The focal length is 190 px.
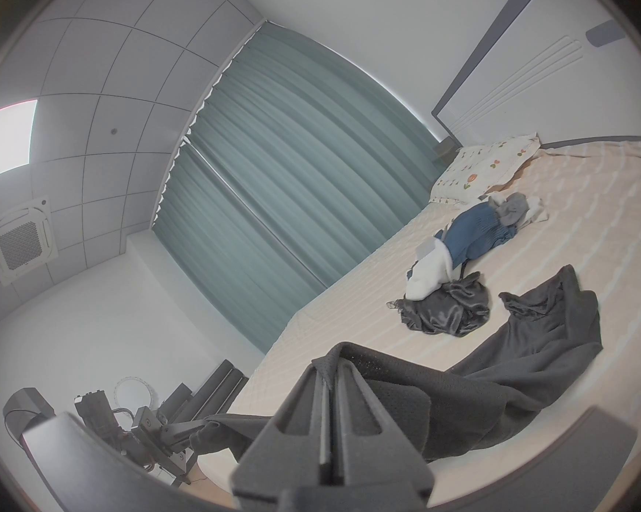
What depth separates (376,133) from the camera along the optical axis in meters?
1.41

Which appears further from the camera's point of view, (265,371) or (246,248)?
(246,248)

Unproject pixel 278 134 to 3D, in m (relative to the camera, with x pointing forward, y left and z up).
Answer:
(1.614, 0.396, 1.148)

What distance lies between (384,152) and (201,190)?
6.807 feet

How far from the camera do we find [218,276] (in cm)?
239.6

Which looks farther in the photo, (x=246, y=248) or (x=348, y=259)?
(x=246, y=248)

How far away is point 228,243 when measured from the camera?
7.122 feet

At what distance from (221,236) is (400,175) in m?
2.06

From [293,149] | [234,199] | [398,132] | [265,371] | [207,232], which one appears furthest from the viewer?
[207,232]

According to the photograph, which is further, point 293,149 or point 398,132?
point 293,149

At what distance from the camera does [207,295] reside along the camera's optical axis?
259.9cm

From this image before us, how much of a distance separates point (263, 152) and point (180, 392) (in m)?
2.78

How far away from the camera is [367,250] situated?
69.07 inches

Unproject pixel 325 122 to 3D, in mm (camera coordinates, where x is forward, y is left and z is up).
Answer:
(1482, -37, 1178)

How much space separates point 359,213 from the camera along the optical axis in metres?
1.67

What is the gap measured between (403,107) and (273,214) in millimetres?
1555

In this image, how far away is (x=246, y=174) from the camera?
182.4 cm

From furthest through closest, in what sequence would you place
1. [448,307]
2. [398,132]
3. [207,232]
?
[207,232] → [398,132] → [448,307]

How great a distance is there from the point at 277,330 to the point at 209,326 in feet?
3.35

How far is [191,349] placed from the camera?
6.805ft

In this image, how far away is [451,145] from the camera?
107.7 cm

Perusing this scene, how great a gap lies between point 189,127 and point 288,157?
1.48m

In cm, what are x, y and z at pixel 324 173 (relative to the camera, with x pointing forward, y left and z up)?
(163.5, -3.1, 73.6)
